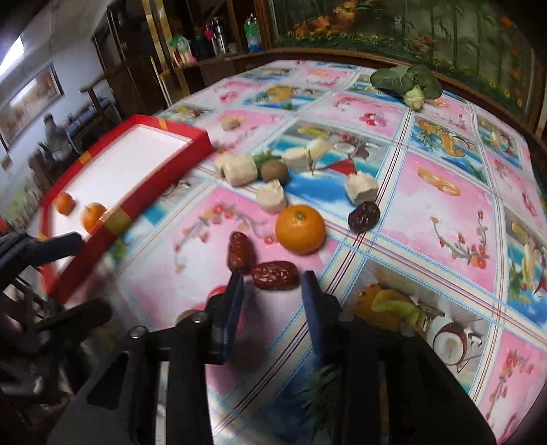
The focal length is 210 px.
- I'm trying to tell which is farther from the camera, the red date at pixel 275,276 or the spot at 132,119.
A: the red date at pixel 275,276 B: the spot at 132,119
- B
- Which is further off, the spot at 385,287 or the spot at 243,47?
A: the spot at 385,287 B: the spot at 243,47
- B
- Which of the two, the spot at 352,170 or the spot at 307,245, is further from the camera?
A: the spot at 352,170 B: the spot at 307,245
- A
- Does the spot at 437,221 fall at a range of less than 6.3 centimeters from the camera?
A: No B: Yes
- A
